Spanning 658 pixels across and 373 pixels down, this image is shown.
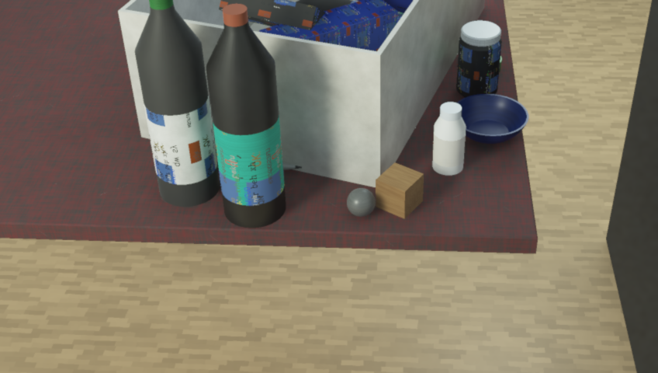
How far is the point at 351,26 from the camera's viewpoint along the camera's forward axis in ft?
4.77

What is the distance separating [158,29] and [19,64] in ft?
1.95

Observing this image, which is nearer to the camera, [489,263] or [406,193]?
[406,193]

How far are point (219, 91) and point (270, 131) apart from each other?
0.09 meters

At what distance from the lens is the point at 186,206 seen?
1.35 meters

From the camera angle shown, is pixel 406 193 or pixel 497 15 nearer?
pixel 406 193

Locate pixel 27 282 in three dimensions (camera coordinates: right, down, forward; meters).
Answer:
(-0.786, 0.250, 2.458)

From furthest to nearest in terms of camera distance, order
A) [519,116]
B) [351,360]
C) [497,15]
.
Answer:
1. [351,360]
2. [497,15]
3. [519,116]

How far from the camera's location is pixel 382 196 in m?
1.31

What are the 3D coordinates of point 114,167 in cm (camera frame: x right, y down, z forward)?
(-32.5, -2.9, 142.9)

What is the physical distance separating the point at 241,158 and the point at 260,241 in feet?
0.46

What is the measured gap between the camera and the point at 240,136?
121.2 cm

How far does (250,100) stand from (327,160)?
22.6cm

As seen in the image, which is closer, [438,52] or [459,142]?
[459,142]

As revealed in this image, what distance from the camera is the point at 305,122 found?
53.05 inches

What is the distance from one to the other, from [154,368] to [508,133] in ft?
3.83

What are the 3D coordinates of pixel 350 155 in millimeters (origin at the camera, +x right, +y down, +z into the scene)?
(31, -45, 1351)

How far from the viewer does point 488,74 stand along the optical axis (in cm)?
151.1

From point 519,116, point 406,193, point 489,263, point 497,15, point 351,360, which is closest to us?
point 406,193

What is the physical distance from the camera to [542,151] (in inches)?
112.07

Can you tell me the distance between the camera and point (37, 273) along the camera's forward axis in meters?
2.48

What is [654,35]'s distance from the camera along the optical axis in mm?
2065

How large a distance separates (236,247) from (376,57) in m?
1.38
